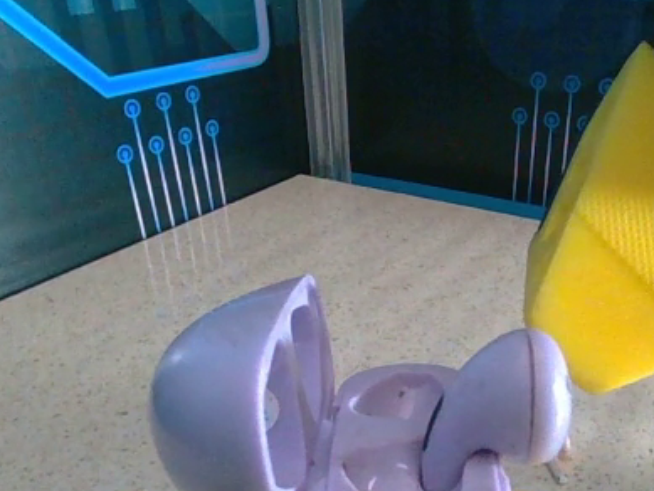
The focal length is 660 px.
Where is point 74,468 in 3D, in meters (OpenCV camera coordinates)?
(-0.140, 0.125, 0.377)

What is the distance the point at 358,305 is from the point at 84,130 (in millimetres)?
298

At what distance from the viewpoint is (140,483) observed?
360 millimetres

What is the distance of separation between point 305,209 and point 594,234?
644 millimetres

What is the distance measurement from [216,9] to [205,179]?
0.572 feet

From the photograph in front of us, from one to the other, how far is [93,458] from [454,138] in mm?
534

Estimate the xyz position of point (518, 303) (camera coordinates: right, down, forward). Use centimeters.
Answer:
(15.3, 4.6, 50.6)

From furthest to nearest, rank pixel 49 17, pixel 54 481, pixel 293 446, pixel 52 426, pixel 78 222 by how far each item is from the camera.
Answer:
1. pixel 78 222
2. pixel 49 17
3. pixel 52 426
4. pixel 54 481
5. pixel 293 446

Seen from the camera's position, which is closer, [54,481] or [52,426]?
[54,481]

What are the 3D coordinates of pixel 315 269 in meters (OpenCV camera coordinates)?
(-0.009, 0.022, 0.592)

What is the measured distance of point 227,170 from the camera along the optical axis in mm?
758

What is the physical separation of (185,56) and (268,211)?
17.5cm

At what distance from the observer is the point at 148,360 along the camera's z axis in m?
0.475

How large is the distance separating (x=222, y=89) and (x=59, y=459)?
456 mm

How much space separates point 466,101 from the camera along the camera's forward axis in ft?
2.419

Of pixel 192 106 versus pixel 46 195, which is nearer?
pixel 46 195

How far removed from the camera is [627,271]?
0.093 m

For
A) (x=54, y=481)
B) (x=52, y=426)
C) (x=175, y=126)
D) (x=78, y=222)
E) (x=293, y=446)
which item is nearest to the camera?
(x=293, y=446)

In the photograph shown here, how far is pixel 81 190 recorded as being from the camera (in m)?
0.626

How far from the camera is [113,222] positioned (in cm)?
65.7

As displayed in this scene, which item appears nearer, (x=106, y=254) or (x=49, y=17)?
(x=49, y=17)

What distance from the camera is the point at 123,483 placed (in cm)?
36.1

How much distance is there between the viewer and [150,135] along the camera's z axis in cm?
67.4
